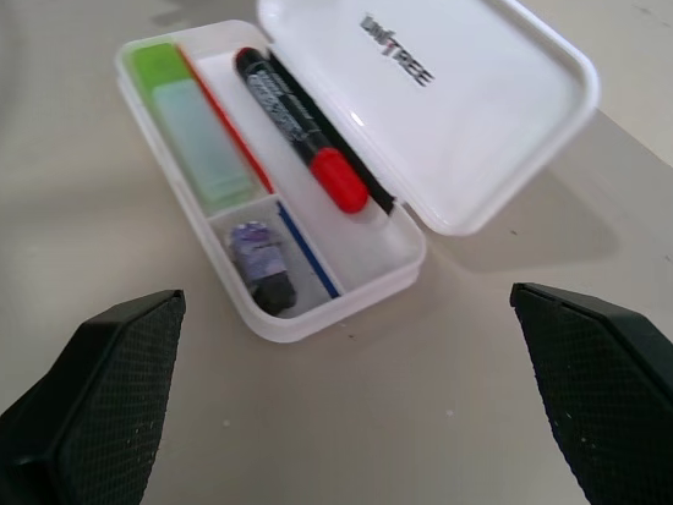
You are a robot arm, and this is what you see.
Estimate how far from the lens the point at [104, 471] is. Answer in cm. 6.3
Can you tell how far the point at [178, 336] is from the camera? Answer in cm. 9.9
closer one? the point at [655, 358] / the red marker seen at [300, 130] point at [655, 358]
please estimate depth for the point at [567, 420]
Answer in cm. 8.3
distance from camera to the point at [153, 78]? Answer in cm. 25.9
